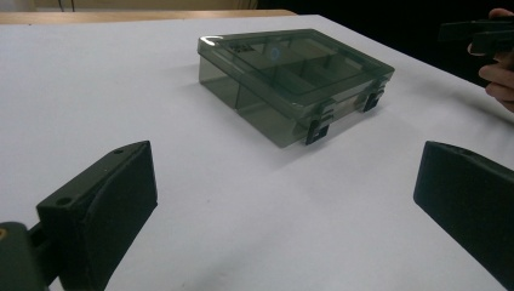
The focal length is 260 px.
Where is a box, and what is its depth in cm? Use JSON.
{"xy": [291, 78], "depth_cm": 23.7}
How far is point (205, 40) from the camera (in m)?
0.254
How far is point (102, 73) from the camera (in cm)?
25.6
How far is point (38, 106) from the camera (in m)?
0.202
